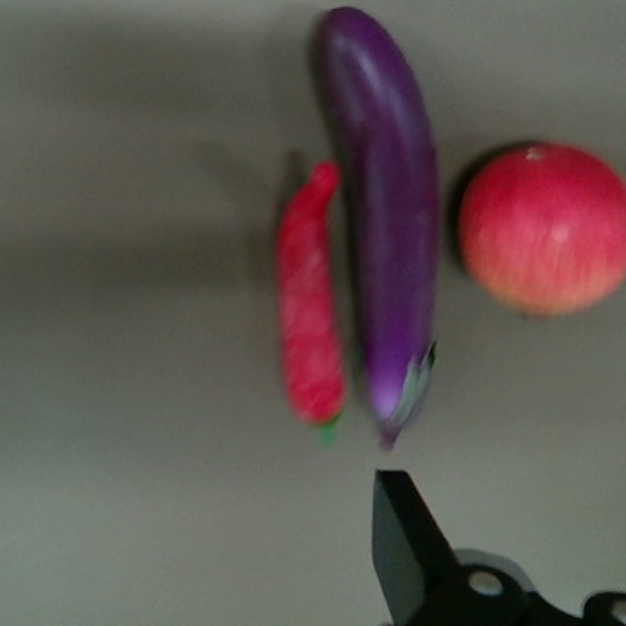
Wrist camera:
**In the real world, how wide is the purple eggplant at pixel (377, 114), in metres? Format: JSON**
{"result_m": 0.041}

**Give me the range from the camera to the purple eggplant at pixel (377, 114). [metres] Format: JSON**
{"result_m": 0.290}

